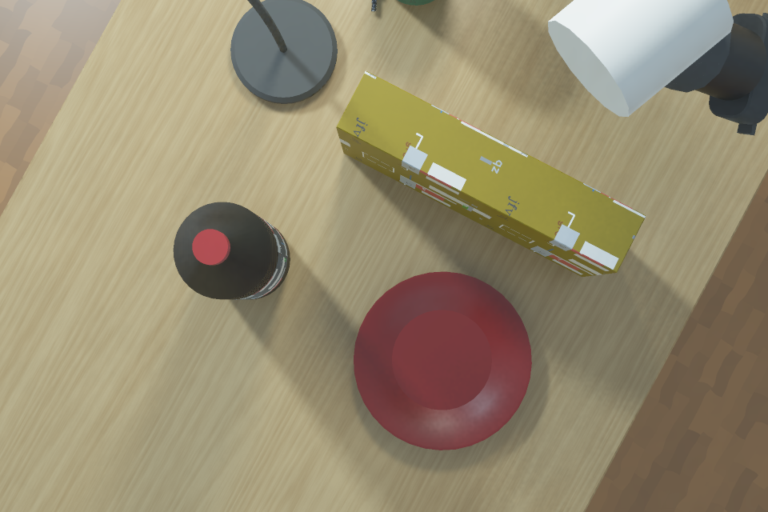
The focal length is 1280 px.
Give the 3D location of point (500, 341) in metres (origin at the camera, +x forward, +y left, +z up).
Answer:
(1.369, -0.125, -0.091)

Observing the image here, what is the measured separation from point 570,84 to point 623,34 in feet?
1.46

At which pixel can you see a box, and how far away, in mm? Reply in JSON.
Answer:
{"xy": [486, 179], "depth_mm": 1173}

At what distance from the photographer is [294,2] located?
137.3 cm

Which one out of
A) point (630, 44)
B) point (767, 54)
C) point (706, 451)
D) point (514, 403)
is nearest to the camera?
point (630, 44)

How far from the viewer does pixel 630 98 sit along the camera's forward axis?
37.88 inches

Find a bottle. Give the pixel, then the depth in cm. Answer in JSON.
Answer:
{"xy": [230, 253], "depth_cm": 109.2}

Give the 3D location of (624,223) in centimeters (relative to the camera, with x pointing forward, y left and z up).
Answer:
(117.2, -22.0, 3.0)

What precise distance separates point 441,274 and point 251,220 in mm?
288

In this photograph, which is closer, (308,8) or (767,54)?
(767,54)

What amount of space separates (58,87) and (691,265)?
4.099 feet

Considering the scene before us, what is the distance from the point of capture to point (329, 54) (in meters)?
1.37

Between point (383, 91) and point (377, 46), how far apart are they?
8.92 inches

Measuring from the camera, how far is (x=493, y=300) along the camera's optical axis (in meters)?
1.36

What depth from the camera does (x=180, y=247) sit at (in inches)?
44.59

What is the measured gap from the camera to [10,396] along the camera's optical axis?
1377 mm

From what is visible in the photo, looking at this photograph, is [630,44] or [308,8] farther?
[308,8]

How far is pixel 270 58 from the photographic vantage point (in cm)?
137.1

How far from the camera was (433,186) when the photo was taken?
1246 millimetres
